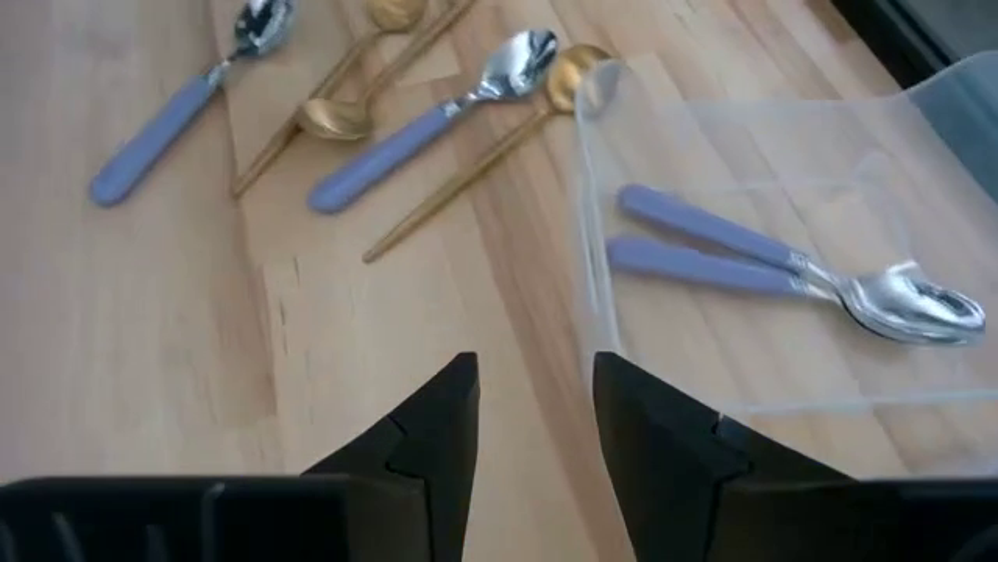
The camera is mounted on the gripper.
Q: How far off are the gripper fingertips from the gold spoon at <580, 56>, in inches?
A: 9.0
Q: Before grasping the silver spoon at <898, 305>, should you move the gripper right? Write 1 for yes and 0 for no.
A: 1
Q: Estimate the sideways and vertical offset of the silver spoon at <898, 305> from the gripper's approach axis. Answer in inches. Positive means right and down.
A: (6.7, 1.3)
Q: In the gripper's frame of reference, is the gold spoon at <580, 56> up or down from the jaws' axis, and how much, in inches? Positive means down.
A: -3.0
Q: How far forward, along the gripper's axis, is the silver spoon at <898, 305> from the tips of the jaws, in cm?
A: 11.3
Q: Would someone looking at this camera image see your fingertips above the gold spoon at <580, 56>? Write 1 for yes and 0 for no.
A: 0
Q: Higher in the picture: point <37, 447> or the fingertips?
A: the fingertips
